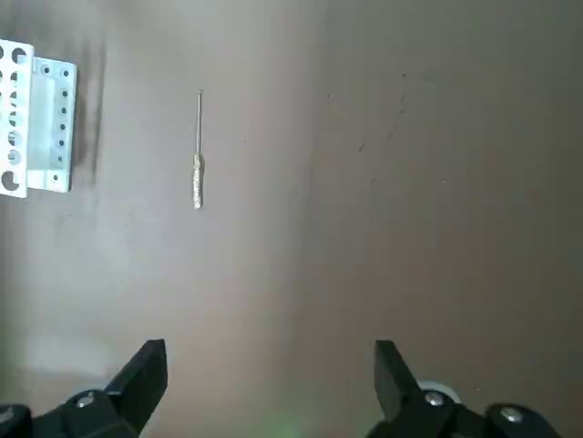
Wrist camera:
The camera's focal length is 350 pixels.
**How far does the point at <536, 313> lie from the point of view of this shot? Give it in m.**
About 0.593 m.

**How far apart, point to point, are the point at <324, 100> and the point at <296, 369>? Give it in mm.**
About 469 mm.

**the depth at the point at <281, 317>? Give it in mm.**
About 626 mm.

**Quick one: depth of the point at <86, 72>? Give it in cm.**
About 58.8 cm.

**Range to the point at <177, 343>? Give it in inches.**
About 25.5 in.

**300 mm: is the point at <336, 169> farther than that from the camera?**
Yes.

